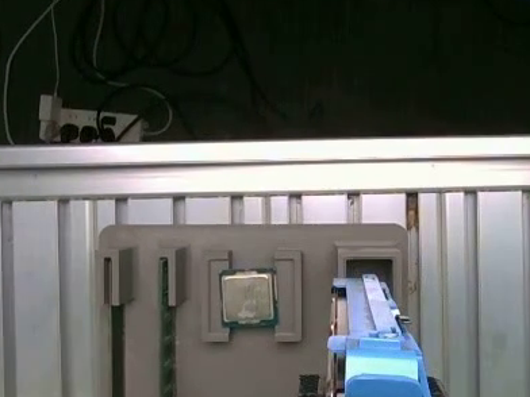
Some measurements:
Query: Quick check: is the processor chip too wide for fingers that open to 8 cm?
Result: No.
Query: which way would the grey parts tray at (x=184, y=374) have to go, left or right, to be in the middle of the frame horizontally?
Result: Right.
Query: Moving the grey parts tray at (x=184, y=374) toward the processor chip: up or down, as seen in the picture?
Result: Up.
